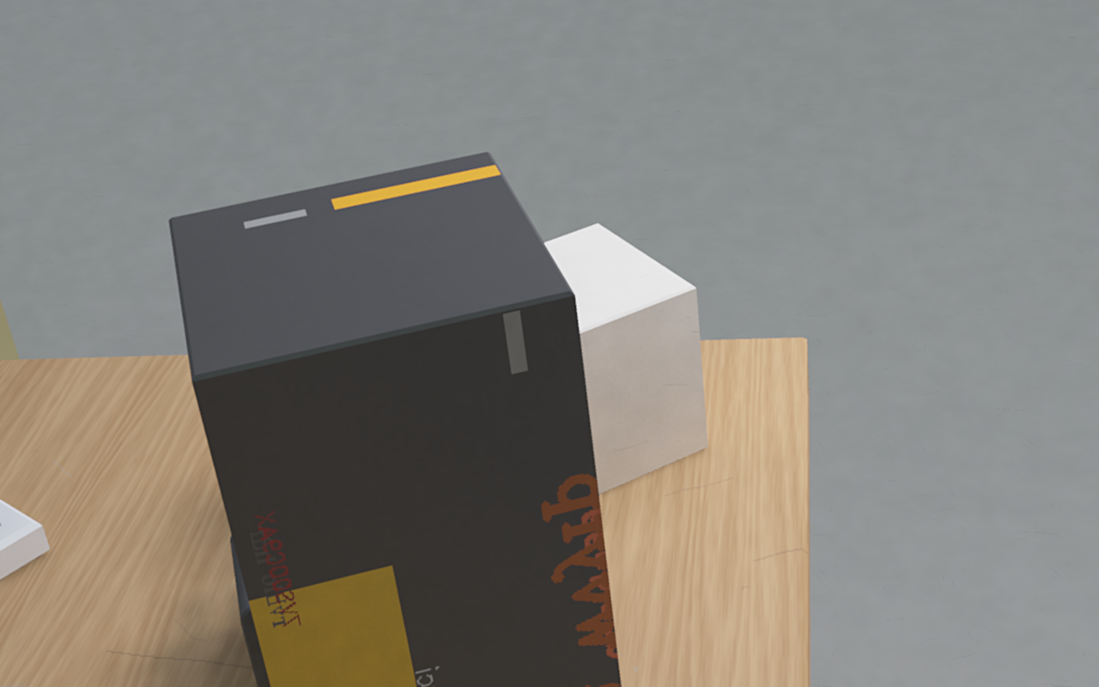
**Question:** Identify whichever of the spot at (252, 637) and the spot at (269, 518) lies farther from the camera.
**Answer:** the spot at (252, 637)

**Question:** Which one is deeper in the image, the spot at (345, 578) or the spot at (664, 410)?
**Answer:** the spot at (664, 410)

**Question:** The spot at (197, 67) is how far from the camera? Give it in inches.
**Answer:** 142.4 inches

